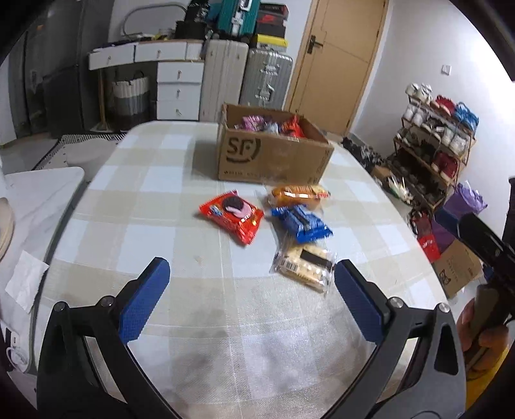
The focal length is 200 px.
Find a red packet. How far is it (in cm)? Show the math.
Position in the image: (232, 216)
Edges: (212, 198), (257, 231)
Span in the image = √((257 - 212)² + (231 - 198)²) = 56 px
True span ≈ 8.0 cm
Distance from the camera = focal length · true span / span in the image = 200 · 8.0 / 56 = 28.6 cm
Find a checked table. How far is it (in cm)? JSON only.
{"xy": [135, 200], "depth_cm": 28.6}
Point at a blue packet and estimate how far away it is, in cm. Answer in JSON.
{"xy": [303, 222], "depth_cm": 27.1}
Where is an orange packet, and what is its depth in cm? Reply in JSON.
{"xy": [301, 194], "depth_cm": 32.7}
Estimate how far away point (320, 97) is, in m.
1.957
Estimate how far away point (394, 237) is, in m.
0.342
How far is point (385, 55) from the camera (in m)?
1.480
